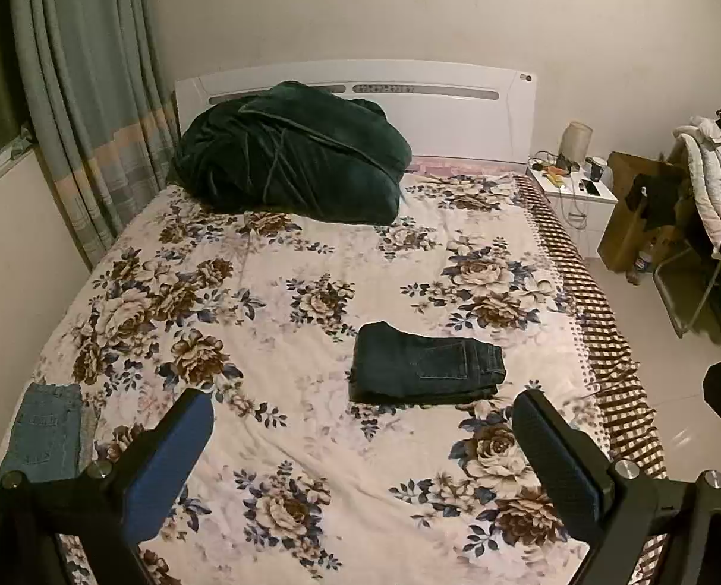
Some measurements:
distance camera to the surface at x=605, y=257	71.4 in
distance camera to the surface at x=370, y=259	44.5 in
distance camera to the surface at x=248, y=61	57.3 in
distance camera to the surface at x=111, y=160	49.4 in
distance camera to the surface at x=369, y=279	42.0 in
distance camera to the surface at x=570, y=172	63.1 in
